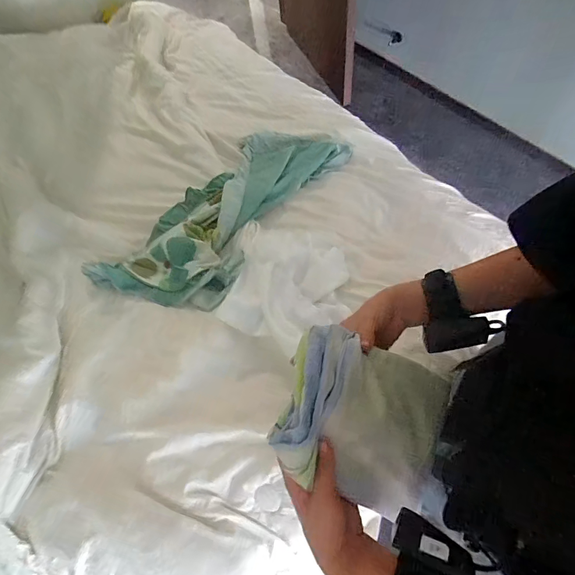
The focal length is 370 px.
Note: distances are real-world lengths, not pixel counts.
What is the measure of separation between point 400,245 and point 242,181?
422 millimetres

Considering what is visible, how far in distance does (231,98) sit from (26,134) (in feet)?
1.92

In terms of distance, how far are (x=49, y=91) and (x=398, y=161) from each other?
99.6cm

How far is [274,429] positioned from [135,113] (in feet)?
3.49

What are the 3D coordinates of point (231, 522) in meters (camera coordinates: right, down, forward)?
(-0.094, 0.392, 0.622)

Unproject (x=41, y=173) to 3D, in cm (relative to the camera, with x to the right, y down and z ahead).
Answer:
(-68.1, -31.5, 103.3)

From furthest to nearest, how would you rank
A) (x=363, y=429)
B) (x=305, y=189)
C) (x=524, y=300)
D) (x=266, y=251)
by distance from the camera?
(x=305, y=189) → (x=266, y=251) → (x=524, y=300) → (x=363, y=429)

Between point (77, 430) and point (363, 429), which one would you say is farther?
point (77, 430)

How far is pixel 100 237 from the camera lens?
93.3 cm

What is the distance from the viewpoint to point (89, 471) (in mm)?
610

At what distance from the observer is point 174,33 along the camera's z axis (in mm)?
1233

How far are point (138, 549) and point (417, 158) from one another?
192.0 centimetres

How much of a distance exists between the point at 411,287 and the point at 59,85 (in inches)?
45.28

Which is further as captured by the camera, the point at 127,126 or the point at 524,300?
the point at 127,126

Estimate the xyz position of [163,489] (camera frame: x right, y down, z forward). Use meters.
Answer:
(-0.205, 0.333, 0.617)

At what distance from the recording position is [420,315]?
0.45 metres

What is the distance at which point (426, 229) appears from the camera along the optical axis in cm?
90.5

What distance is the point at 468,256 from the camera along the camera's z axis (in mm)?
870

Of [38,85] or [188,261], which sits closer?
[188,261]

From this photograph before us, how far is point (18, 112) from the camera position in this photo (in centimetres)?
104.0

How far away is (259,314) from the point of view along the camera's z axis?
2.613ft

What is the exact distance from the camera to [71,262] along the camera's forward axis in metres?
0.87

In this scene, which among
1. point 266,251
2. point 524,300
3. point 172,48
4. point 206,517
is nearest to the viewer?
point 524,300
